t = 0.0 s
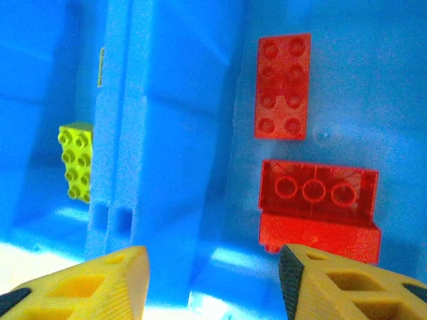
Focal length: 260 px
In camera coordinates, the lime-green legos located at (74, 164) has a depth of 21cm.
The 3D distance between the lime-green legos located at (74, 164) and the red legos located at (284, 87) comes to 17cm.
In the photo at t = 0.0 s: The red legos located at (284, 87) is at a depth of 16cm.
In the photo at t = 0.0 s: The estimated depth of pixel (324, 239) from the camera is 15cm.
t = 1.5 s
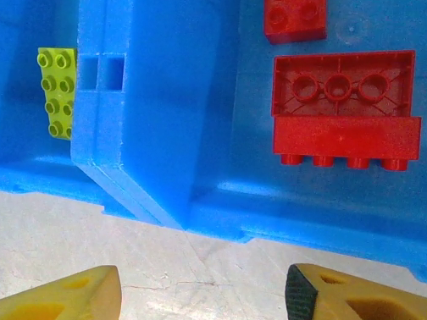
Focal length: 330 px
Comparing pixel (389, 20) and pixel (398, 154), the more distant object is pixel (389, 20).
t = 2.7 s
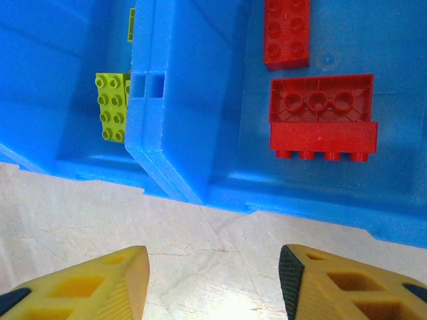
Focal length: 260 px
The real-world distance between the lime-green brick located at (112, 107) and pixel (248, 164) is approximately 13cm.
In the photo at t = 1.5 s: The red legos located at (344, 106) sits 17cm from the camera.
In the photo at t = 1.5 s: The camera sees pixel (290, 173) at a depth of 20cm.
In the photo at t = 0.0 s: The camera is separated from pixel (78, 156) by 20cm.
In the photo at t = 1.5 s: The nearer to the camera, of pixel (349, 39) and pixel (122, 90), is pixel (122, 90).
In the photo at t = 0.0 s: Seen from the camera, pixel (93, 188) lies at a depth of 10cm.
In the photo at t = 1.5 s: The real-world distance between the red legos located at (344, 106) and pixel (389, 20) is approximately 5cm.
